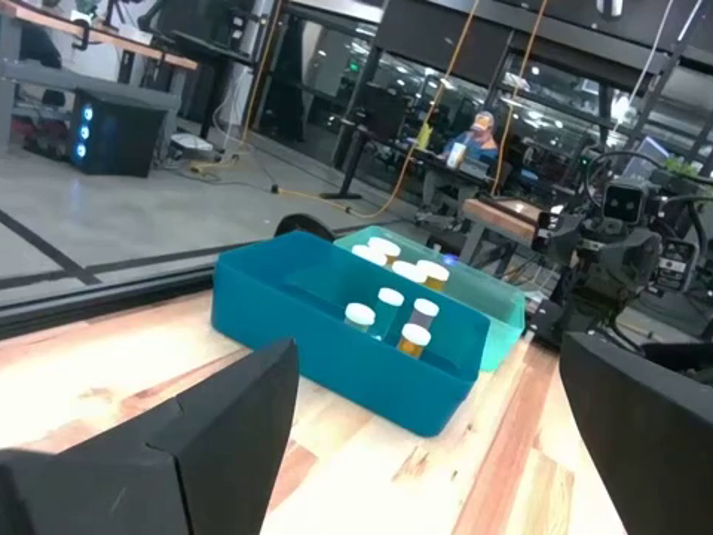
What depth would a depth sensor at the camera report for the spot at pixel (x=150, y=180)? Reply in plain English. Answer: The estimated depth of the spot at pixel (x=150, y=180) from the camera is 138.0 in.
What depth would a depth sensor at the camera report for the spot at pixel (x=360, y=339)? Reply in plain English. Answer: The estimated depth of the spot at pixel (x=360, y=339) from the camera is 16.0 in.
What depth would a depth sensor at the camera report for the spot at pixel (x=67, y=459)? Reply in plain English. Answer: The estimated depth of the spot at pixel (x=67, y=459) from the camera is 1.7 in.
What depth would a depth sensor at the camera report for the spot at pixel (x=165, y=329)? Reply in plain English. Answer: The estimated depth of the spot at pixel (x=165, y=329) from the camera is 16.9 in.
